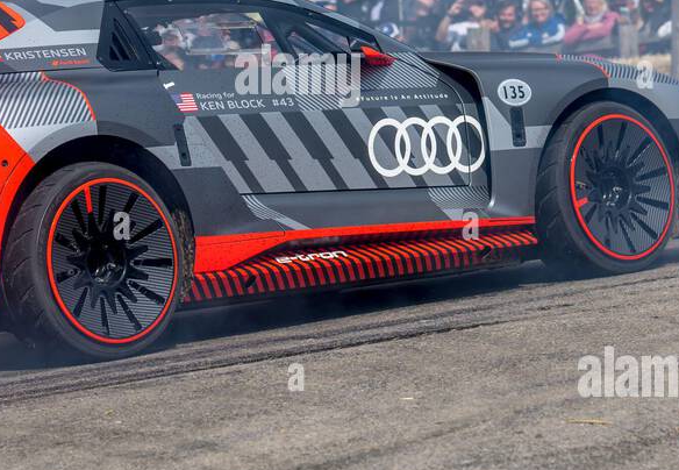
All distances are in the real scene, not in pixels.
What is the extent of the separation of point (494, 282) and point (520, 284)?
10.3 inches

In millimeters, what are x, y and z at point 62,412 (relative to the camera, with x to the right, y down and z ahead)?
(-956, 610, 6318)

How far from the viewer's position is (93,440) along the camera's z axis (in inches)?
230

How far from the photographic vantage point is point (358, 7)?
20.8 m

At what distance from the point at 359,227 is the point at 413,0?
12.3m

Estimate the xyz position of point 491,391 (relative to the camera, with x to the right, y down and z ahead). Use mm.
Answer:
(516, 531, 6277)

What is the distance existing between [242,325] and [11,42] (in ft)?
6.21

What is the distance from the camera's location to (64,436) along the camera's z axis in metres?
5.91

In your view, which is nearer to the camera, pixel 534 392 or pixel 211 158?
pixel 534 392

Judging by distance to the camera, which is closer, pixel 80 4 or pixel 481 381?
pixel 481 381

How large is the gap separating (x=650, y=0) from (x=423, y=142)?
11.1 metres

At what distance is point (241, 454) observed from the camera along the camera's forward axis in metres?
5.55

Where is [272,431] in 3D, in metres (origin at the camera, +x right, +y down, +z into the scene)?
(-0.21, 0.62, 5.86)

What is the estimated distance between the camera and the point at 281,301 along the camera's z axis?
9366 mm

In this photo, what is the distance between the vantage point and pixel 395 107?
27.3ft

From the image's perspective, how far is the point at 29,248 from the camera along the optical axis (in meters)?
7.02

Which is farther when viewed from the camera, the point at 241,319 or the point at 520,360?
the point at 241,319

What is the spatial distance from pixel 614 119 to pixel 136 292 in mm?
2680

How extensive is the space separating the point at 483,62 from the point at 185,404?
9.81 ft

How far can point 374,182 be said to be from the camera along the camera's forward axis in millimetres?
8193

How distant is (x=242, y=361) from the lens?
23.7 ft
